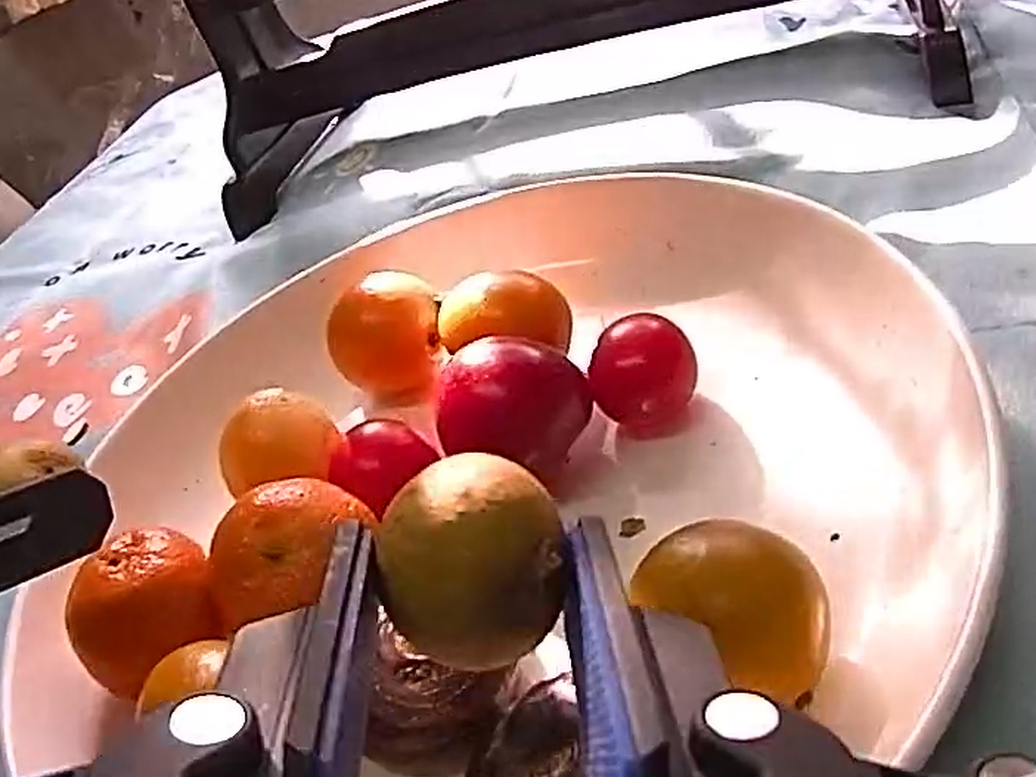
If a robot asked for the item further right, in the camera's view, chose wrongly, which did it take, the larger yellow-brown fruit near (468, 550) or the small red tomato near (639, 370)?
The larger yellow-brown fruit

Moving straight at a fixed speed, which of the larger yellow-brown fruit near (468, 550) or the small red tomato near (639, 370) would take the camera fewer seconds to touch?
The larger yellow-brown fruit

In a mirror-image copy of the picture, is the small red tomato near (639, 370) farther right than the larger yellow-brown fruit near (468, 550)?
No

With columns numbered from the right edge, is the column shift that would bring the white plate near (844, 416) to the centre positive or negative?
Positive

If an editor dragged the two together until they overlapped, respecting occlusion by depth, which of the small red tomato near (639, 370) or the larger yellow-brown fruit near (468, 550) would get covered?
The small red tomato

